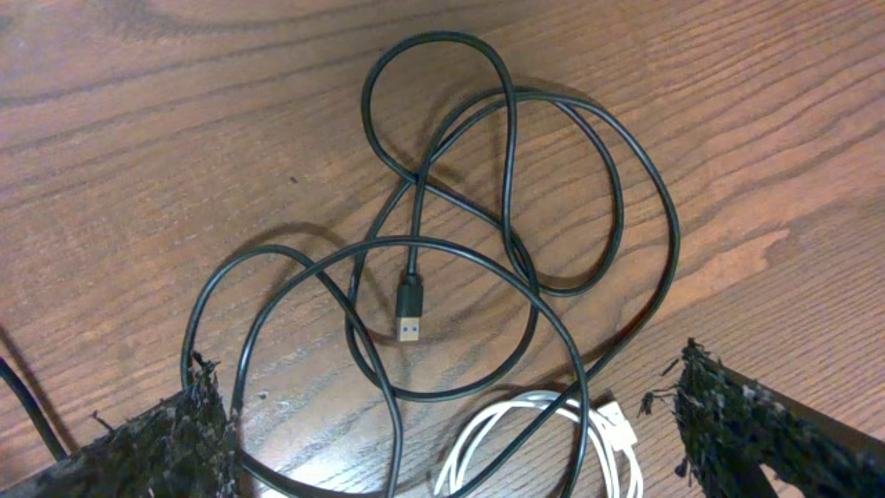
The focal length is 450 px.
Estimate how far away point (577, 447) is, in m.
0.248
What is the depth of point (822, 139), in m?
0.280
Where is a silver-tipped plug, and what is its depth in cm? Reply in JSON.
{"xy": [410, 311], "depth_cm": 24.5}
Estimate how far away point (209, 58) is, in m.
0.245
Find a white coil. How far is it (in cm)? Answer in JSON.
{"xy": [553, 441], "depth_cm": 25.2}
